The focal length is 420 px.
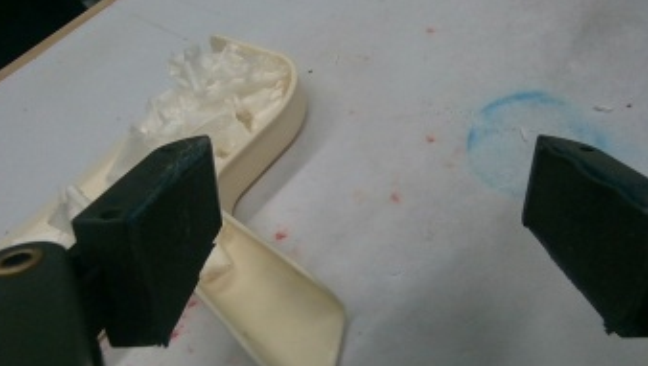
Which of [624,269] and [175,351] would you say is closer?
[624,269]

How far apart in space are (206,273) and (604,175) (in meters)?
0.129

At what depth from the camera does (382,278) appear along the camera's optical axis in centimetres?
13.2

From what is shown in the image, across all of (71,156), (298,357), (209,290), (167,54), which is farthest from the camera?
(167,54)

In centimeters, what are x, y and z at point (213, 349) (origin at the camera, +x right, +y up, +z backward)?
(-3.6, -5.5, -13.8)

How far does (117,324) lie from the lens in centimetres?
7.3

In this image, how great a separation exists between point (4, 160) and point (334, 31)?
0.222m

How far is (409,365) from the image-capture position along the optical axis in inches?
4.48

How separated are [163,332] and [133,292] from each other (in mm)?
10

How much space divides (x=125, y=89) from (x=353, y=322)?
227 millimetres

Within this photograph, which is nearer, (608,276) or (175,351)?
(608,276)

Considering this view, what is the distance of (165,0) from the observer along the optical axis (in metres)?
0.347

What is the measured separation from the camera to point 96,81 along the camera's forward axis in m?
0.297

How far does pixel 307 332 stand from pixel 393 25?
0.159 metres

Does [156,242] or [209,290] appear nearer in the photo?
[156,242]

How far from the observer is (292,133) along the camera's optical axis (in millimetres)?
183

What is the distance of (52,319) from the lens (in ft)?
0.179

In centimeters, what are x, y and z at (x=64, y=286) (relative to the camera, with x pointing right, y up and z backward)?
(-3.7, -1.5, -6.1)

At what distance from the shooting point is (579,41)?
163 millimetres

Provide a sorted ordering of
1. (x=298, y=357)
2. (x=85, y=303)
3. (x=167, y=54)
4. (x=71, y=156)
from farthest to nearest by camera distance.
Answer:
(x=167, y=54) → (x=71, y=156) → (x=298, y=357) → (x=85, y=303)

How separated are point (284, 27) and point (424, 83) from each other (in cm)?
11.1

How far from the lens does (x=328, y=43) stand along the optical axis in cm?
22.5

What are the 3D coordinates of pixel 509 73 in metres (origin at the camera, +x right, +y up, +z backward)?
(0.076, 0.045, -0.166)
